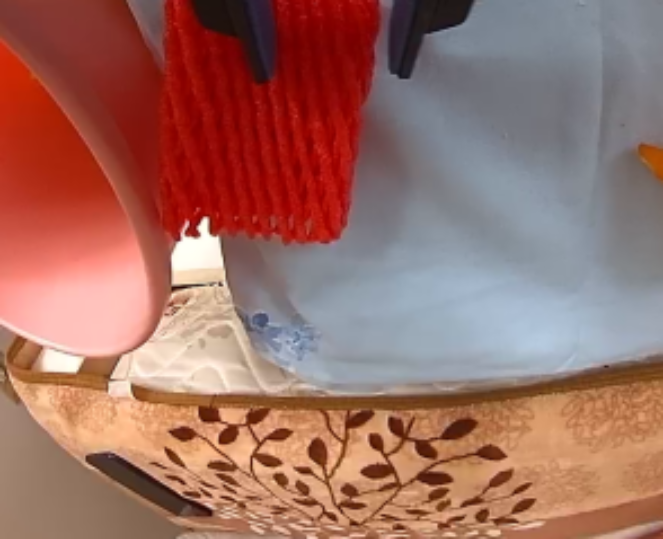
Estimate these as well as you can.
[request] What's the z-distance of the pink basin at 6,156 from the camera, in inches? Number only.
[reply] 10.8
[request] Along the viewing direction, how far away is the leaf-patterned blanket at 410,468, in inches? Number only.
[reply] 13.0
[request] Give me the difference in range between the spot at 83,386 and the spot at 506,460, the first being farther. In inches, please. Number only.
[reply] 5.1
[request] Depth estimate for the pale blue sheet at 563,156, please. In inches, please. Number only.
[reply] 5.7
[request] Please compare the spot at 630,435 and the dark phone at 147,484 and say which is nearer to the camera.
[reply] spot at 630,435
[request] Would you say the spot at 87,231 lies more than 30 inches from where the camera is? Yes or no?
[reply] no
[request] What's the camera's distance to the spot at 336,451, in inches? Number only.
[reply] 13.6
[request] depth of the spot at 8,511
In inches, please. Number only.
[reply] 39.0
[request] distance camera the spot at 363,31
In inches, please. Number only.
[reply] 4.5
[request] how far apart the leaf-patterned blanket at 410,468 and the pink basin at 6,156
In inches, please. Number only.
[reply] 14.8
